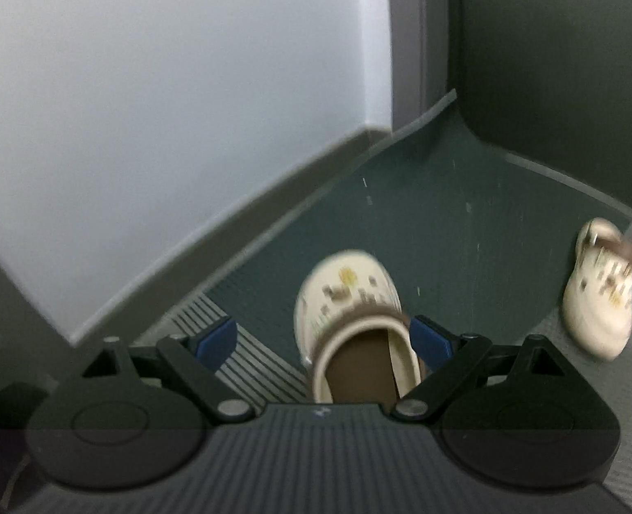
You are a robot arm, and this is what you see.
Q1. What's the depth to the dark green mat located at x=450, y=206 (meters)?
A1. About 0.559 meters

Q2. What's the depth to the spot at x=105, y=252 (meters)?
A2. About 0.310 meters

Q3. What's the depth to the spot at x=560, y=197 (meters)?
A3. About 0.534 meters

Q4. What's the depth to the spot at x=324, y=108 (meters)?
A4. About 0.517 meters

